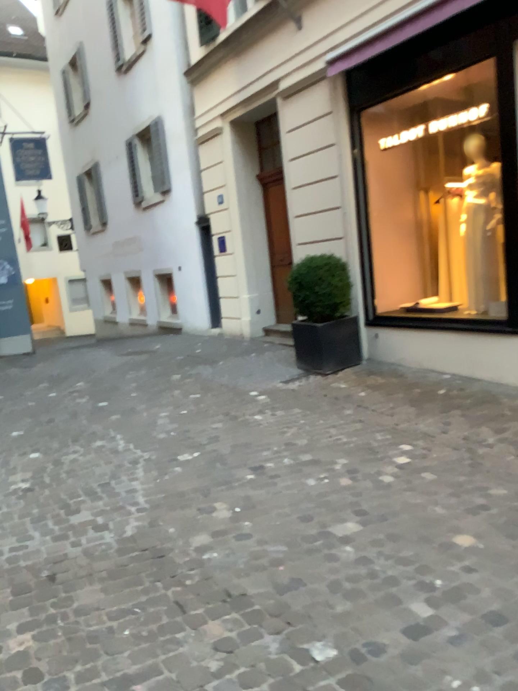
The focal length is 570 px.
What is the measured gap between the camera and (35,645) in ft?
7.11

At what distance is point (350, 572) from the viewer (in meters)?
2.59

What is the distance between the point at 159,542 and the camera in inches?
115

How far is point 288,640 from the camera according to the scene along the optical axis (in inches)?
84.6

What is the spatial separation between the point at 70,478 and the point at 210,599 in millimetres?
1795

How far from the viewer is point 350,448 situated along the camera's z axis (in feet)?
14.0

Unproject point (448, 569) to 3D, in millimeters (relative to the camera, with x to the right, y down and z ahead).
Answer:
(871, 1061, 2594)

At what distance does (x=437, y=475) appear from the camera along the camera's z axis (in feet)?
12.1

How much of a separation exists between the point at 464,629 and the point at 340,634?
19.0 inches

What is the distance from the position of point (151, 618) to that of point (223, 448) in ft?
6.89

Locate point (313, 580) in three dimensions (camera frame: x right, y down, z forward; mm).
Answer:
(248, 1087, 2539)

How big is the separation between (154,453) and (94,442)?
0.62 m

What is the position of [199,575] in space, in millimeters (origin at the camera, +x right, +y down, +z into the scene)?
(-269, 1095, 2617)

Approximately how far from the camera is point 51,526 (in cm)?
316

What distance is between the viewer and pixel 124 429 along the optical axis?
498 centimetres

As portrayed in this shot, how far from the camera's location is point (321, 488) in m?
3.54
